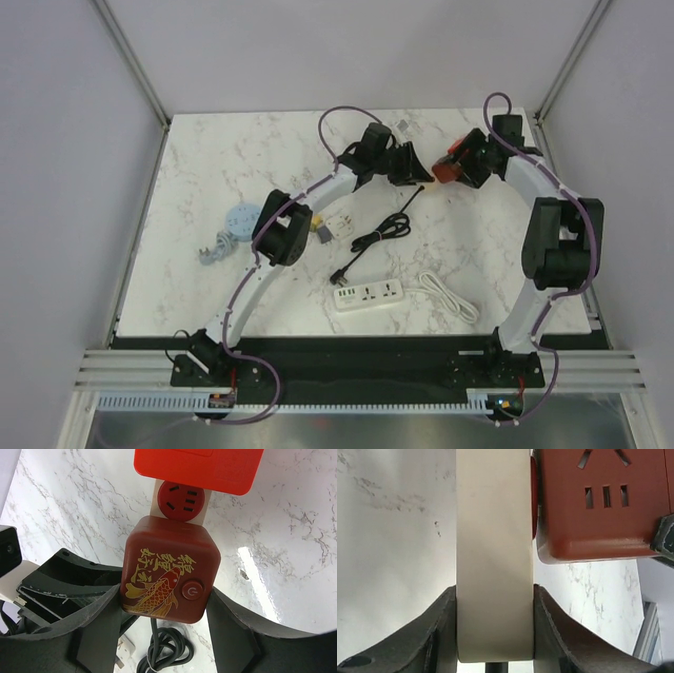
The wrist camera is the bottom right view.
- The flat beige plug at (493, 485) within 3.1 centimetres of the fingers' ends?
a: Yes b: No
- b: No
- Can you confirm the jaws are lined up with the dark red cube socket at (614, 481) to within 4.5 centimetres?
a: No b: Yes
- a: No
- How far does the TCP still need to travel forward to reach the level of the dark red cube socket at (614, 481)?
- 1.8 centimetres.
